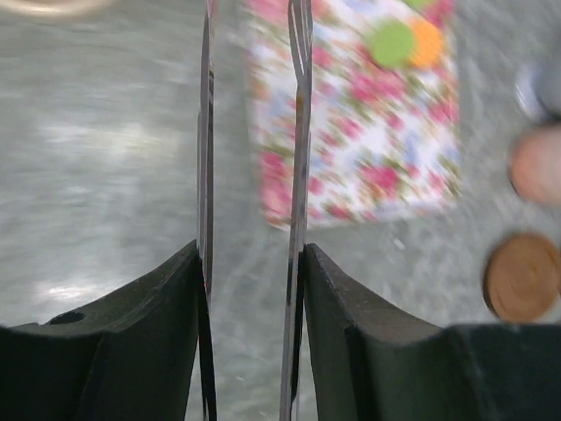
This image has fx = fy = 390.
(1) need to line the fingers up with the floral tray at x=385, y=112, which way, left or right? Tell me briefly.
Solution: Right for the floral tray.
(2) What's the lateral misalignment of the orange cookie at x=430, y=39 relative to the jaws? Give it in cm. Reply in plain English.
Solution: 16.1 centimeters right to line up with the orange cookie at x=430, y=39.
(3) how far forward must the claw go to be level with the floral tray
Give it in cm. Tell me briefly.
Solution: The floral tray: 23.4 centimeters.
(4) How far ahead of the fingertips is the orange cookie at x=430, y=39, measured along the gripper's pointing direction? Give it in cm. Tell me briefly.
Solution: Around 28.9 centimeters forward.
